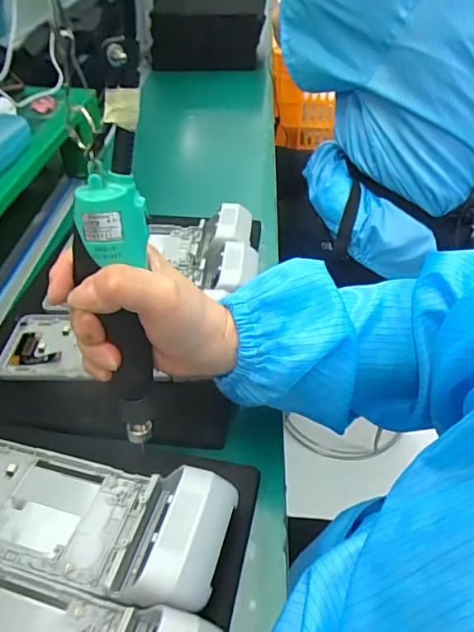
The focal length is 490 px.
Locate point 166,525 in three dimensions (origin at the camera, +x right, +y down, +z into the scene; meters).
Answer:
(-0.043, 0.126, 0.292)

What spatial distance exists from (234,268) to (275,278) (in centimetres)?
13.9

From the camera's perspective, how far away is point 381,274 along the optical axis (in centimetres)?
82.3

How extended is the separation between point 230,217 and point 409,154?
352 millimetres

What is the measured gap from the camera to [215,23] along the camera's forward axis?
1123mm

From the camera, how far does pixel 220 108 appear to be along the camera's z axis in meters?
1.12

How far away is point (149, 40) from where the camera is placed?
3.849ft

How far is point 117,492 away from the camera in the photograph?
35.5 cm

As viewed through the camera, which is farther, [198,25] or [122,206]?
[198,25]

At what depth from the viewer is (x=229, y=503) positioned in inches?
12.50

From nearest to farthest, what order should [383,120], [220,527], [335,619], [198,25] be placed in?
[335,619] → [220,527] → [383,120] → [198,25]

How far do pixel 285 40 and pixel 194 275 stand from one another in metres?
0.55

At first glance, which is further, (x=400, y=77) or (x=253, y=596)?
(x=400, y=77)

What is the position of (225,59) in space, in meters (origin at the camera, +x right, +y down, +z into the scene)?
(-0.027, -0.632, 1.195)

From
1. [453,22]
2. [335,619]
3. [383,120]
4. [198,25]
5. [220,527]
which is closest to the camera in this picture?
[335,619]

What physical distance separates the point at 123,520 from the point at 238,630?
103 mm

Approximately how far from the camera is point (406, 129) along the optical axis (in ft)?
2.37

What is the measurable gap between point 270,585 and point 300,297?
0.20 meters

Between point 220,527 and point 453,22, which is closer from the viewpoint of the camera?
point 220,527

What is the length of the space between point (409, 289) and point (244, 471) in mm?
189

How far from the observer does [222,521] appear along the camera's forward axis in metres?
0.31

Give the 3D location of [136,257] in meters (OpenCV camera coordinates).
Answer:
(-0.061, -0.035, 0.295)

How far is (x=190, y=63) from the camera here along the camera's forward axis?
1.21 m
